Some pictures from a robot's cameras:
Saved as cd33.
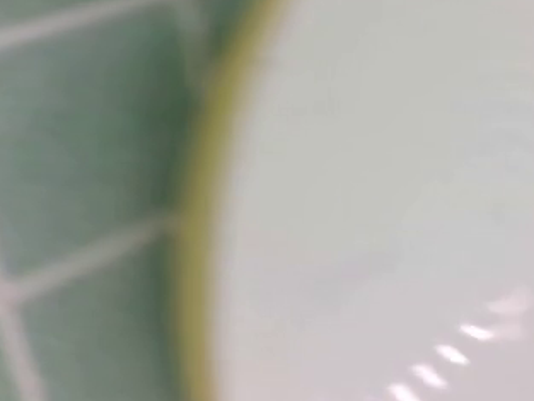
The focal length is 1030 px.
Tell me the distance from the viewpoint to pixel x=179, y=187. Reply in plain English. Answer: 20.5cm.
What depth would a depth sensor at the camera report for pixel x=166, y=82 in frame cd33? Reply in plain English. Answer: Depth: 20.0cm.
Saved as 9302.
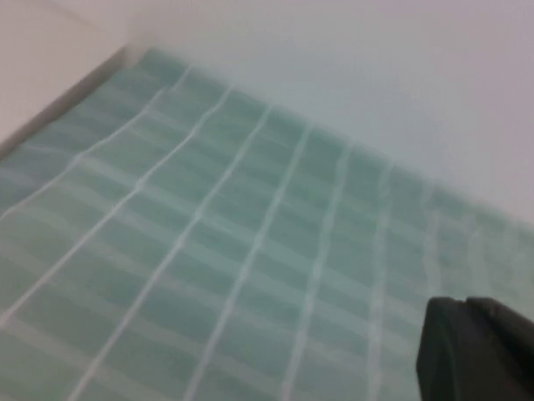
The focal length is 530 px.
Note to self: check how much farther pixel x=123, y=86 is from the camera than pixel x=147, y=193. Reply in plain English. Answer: Something like 9.6cm.
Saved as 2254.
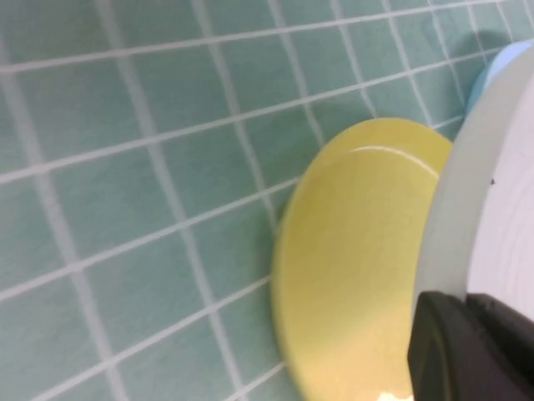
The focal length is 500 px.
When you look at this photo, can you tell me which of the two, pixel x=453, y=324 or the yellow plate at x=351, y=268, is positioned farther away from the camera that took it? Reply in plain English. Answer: The yellow plate at x=351, y=268 sits farther back.
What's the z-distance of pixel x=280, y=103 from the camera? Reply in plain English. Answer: The camera is 27.7cm from pixel x=280, y=103.
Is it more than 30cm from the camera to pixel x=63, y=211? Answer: no
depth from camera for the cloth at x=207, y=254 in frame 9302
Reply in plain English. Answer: 31.8cm or so.
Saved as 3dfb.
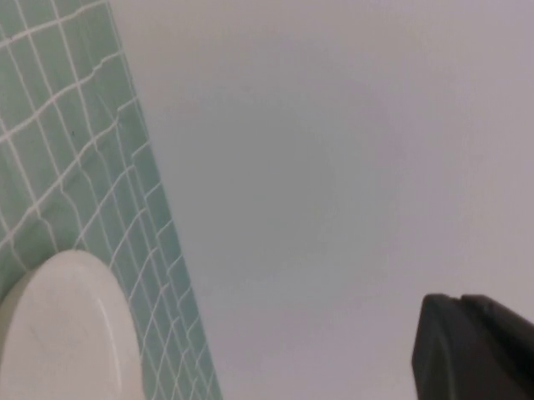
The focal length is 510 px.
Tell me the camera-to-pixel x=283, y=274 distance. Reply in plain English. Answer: 56.2cm from the camera.
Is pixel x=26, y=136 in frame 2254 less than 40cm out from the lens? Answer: yes
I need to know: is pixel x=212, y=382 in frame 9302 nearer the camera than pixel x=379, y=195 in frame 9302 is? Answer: yes
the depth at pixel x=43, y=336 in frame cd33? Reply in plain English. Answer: Looks like 19.0cm.
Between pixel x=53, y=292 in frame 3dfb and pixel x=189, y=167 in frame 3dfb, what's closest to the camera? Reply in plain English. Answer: It's pixel x=53, y=292 in frame 3dfb.
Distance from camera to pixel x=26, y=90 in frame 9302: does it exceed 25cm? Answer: yes
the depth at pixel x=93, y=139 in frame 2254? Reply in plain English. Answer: Roughly 21.8cm.
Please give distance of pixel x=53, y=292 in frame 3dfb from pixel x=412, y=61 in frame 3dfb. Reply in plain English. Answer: My estimate is 34.8cm.
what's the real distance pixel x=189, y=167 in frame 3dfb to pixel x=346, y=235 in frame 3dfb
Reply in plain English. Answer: Somewhere around 17.6cm.
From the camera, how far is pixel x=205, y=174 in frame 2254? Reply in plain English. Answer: Depth: 24.7cm.
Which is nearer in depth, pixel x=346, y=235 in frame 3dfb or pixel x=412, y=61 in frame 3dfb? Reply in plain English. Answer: That would be pixel x=412, y=61 in frame 3dfb.
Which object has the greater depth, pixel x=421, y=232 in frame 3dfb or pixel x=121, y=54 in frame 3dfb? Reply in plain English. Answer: Pixel x=421, y=232 in frame 3dfb is deeper.
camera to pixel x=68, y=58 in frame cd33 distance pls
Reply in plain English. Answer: 18.6cm or so.
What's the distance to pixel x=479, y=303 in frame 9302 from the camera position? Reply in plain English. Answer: Looks like 11.0cm.
